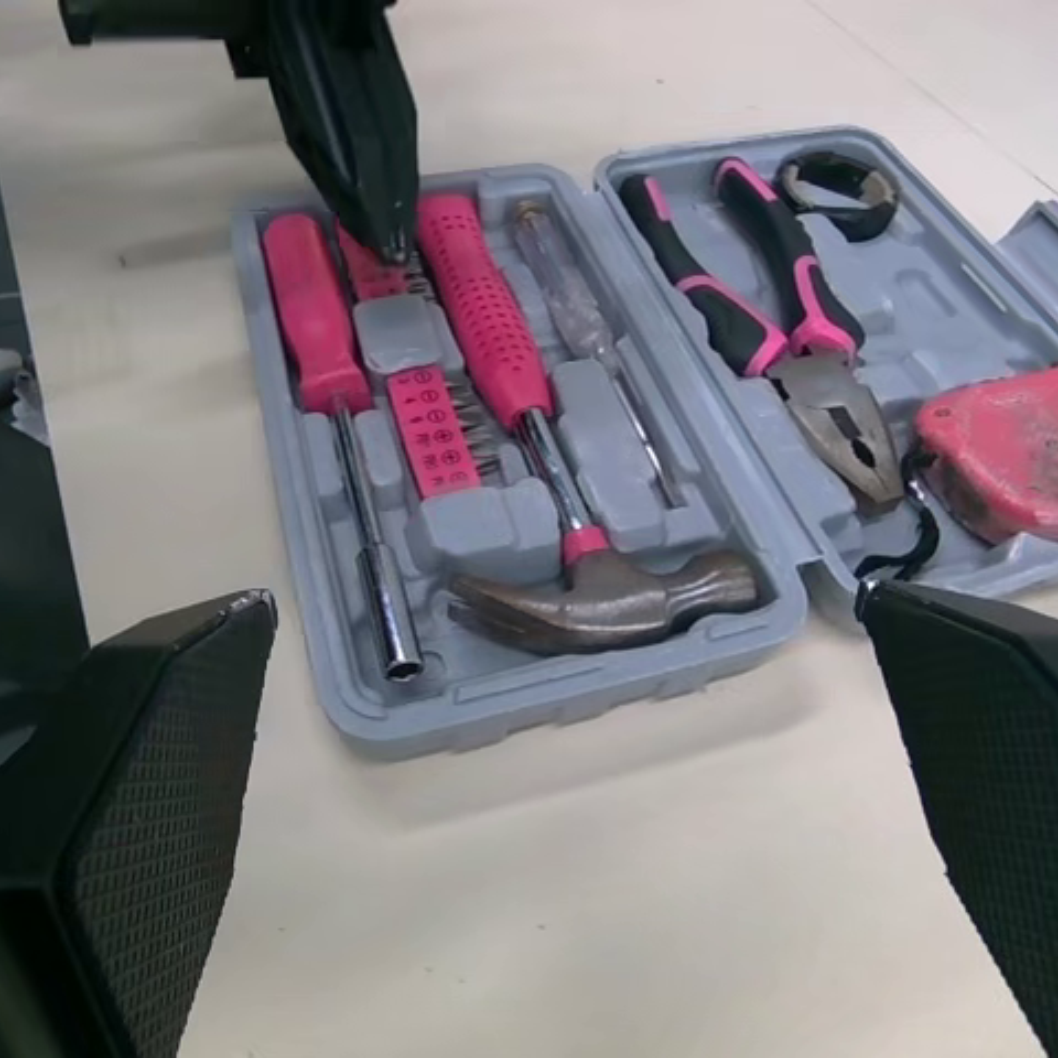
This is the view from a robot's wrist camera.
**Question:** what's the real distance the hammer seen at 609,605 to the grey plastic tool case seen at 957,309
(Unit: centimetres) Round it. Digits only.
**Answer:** 18

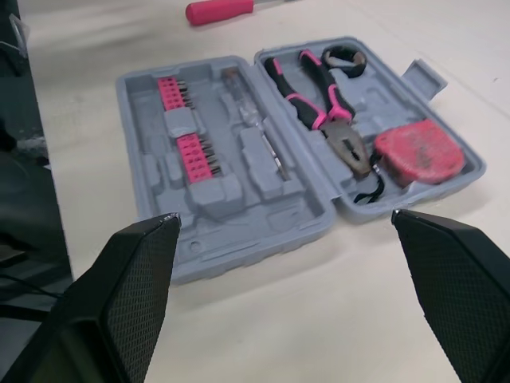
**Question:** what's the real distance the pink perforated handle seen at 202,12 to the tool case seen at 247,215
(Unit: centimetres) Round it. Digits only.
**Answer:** 28

